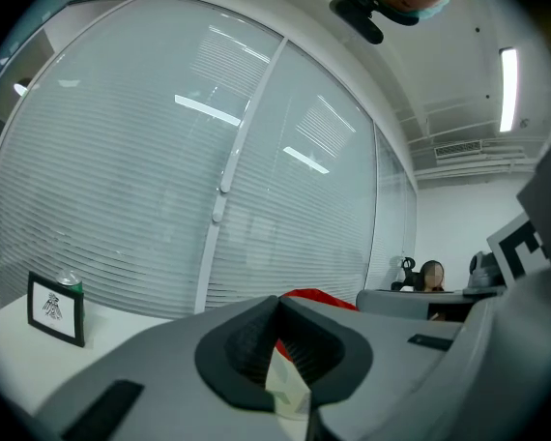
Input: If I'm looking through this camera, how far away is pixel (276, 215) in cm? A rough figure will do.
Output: Approx. 54 cm
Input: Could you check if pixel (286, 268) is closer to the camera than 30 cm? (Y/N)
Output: N
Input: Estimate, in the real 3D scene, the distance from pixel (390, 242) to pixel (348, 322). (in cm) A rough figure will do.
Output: Approx. 156 cm
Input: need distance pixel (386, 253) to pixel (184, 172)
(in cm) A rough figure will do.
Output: Approx. 156 cm
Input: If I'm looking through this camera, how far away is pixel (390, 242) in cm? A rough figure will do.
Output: Approx. 118 cm
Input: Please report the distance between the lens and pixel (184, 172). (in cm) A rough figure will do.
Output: Approx. 38 cm
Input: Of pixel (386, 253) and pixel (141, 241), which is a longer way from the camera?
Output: Pixel (386, 253)
